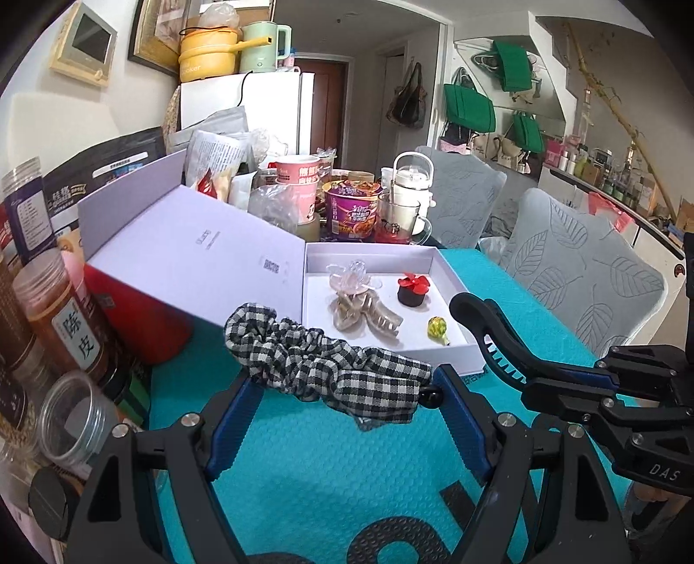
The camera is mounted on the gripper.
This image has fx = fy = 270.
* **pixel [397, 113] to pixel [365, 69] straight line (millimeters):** 1521
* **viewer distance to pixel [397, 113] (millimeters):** 1868
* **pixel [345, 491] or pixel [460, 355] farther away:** pixel [460, 355]
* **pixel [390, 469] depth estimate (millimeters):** 201
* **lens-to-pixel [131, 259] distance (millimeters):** 183
